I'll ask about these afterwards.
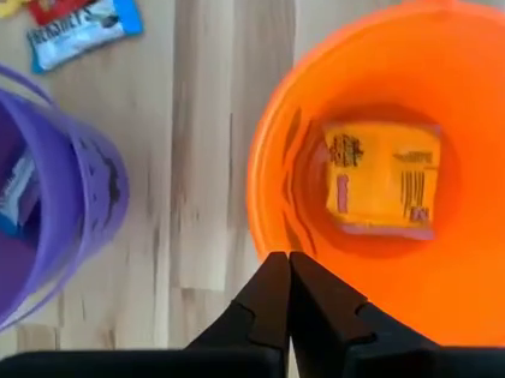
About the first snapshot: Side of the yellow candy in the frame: right.
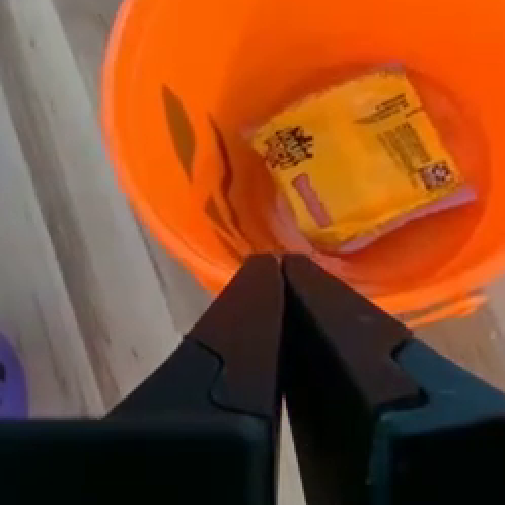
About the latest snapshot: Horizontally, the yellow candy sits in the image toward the right.
